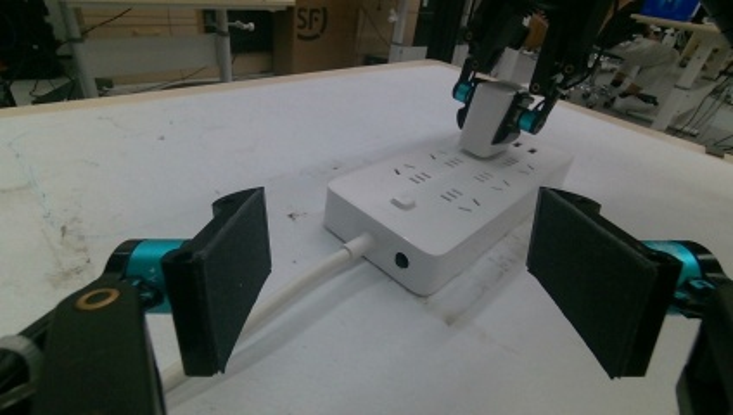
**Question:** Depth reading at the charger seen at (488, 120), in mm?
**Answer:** Approx. 274 mm.

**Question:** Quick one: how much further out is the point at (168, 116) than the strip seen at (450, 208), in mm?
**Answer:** Approx. 128 mm.

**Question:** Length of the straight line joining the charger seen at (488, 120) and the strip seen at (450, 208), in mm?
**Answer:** Approx. 90 mm.

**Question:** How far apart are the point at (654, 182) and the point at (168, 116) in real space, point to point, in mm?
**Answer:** Approx. 481 mm.

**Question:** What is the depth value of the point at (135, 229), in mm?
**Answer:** Approx. 219 mm.

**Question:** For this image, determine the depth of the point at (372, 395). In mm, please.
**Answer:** Approx. 154 mm.

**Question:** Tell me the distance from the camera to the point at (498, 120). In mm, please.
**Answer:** Approx. 271 mm.

